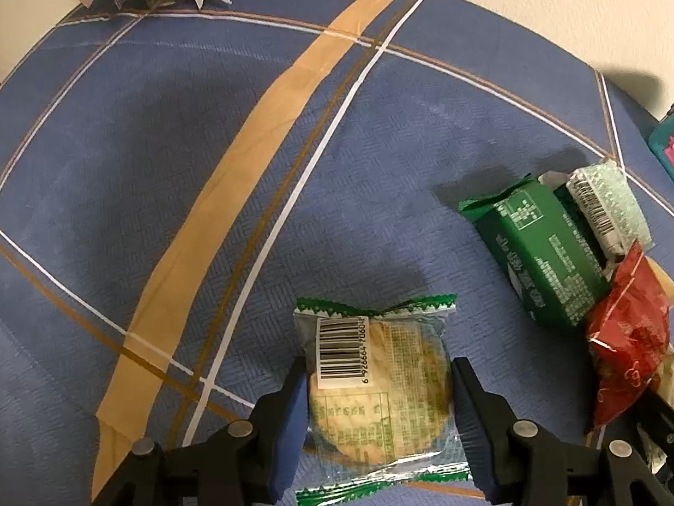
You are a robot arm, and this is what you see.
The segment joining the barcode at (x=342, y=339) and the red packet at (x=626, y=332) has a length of 119 mm.
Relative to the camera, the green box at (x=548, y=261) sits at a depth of 135 mm.
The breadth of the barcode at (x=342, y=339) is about 16 mm.
